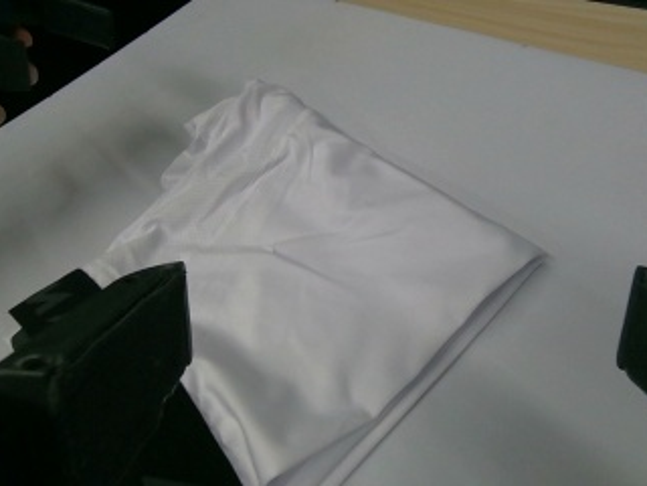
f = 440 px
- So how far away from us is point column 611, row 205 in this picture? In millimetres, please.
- 200 millimetres
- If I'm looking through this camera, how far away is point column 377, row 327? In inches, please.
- 8.0 inches
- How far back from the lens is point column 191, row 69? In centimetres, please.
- 42.6 centimetres
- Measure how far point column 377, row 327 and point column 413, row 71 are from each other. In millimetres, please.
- 202 millimetres
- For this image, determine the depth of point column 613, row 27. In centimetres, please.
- 30.8 centimetres
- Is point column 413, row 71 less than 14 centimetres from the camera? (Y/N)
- N
